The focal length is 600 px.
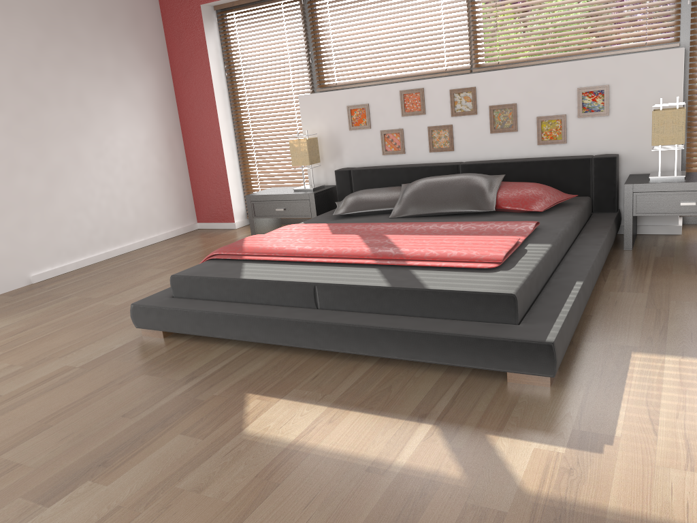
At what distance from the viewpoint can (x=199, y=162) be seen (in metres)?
6.05

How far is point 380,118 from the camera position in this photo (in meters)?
4.88

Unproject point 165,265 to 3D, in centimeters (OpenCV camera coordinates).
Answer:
(-147, 3, 483)

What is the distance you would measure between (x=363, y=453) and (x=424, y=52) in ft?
12.3

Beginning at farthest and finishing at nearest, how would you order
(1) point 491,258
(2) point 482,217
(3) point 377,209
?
(3) point 377,209 → (2) point 482,217 → (1) point 491,258

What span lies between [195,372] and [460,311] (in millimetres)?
1210

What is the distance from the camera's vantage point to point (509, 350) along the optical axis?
7.35 ft

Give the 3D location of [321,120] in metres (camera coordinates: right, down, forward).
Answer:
(-0.23, -1.20, 5.14)

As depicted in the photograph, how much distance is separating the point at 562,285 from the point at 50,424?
2.24 meters

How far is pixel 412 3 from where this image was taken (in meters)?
4.84

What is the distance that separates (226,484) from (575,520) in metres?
1.01

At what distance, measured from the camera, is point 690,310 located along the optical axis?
9.13 feet

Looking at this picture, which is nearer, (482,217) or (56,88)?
(482,217)

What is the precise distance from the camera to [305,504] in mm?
1728

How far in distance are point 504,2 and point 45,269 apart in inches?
161

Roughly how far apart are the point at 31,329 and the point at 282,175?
2840 millimetres

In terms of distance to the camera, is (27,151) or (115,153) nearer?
(27,151)

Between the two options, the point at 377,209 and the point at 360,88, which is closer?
the point at 377,209

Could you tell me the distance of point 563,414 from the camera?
6.70 feet

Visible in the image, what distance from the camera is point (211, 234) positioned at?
5.90 metres

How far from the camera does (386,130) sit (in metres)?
4.87

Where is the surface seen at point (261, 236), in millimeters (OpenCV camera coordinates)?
(-536, -152, 3700)

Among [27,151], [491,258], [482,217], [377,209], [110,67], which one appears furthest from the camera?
[110,67]
